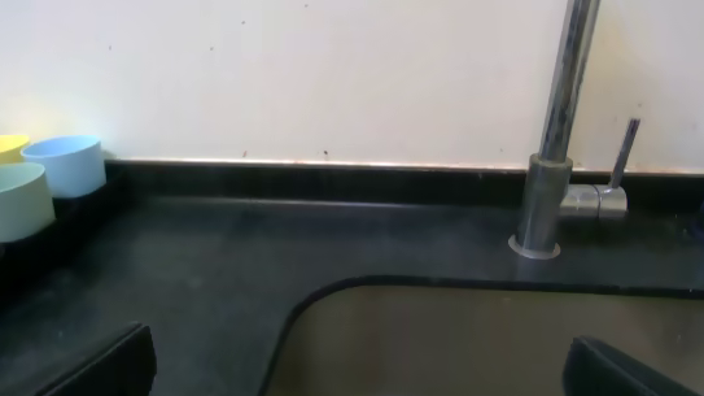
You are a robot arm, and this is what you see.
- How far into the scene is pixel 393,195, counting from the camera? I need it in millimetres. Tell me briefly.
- The range from the camera to pixel 393,195 is 494 mm.
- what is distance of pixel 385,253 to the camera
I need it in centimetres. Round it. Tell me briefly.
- The distance from the camera to pixel 385,253 is 41 cm.
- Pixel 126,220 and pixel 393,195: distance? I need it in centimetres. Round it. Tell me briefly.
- Taking depth into account, pixel 126,220 and pixel 393,195 are 31 cm apart.
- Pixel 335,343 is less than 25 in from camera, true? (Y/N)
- Y
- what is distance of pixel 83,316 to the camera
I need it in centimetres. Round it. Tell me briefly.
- The range from the camera to pixel 83,316 is 35 cm.
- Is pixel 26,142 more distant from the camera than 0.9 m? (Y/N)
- N
